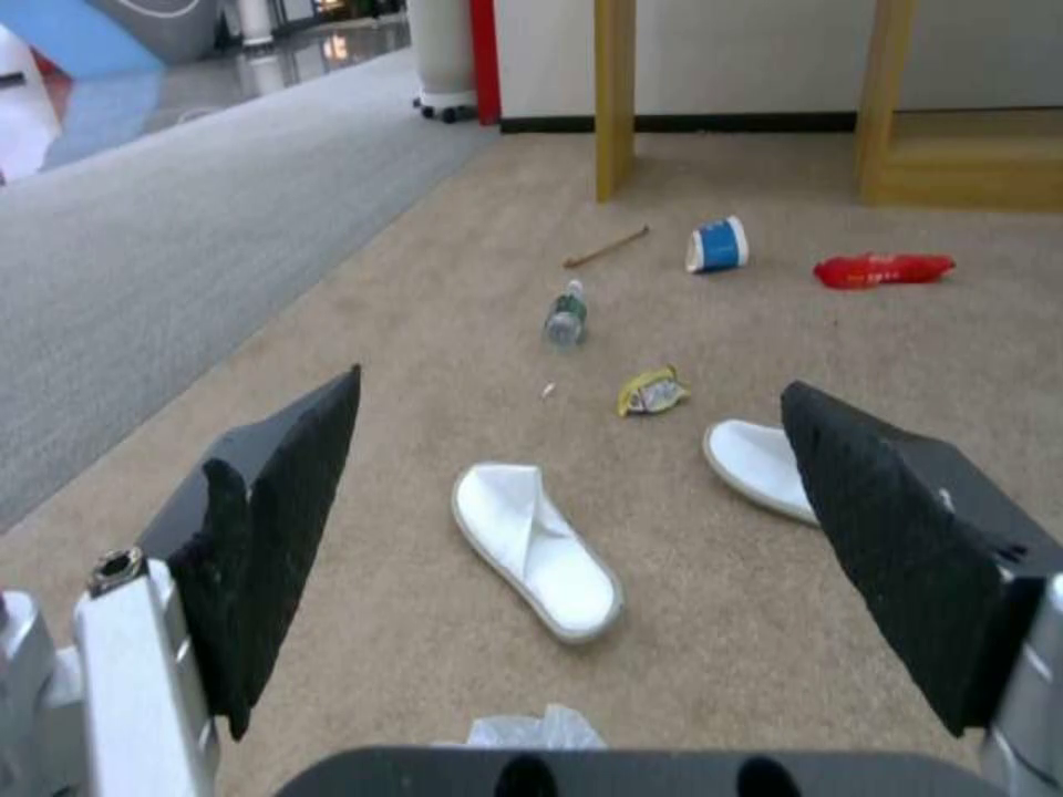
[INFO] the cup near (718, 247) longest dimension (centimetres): 12.2
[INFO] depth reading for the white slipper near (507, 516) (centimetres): 63.4
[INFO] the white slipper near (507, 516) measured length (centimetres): 24.0
